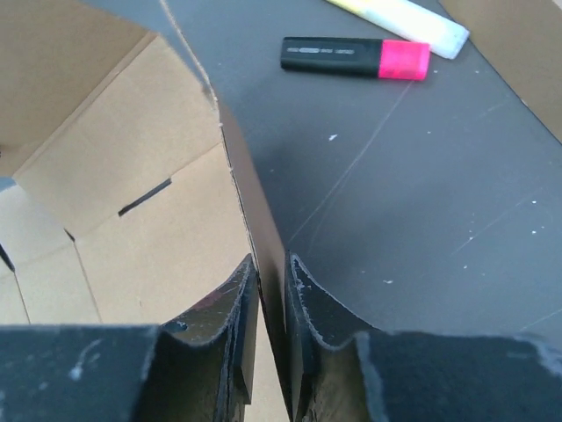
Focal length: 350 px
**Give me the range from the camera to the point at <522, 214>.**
Somewhere near 9.4 inches.

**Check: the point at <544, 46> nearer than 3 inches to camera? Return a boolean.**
false

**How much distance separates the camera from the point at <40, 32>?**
Its depth is about 5.3 inches.

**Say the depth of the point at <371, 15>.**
The point at <371, 15> sits about 9.8 inches away.

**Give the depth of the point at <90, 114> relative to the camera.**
Roughly 7.7 inches.

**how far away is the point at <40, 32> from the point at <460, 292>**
They're about 10.9 inches apart.

